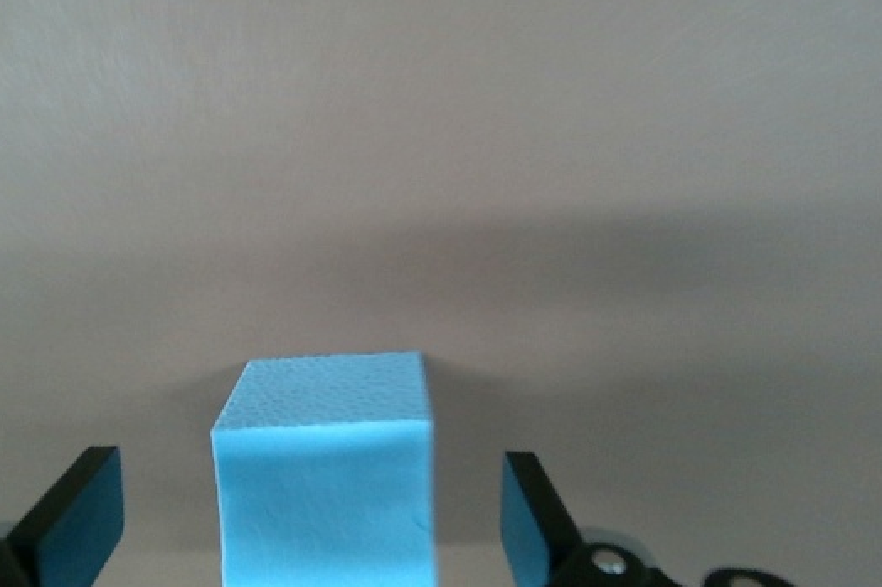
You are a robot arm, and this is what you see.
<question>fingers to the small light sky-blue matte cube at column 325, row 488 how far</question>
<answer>around 8 millimetres</answer>
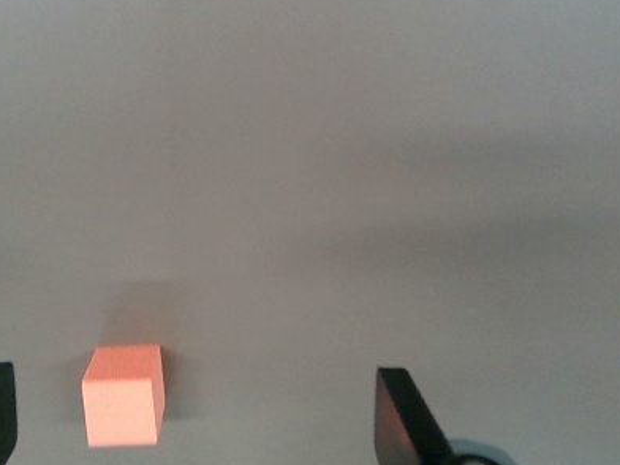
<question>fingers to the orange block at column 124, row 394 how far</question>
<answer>around 390 millimetres</answer>
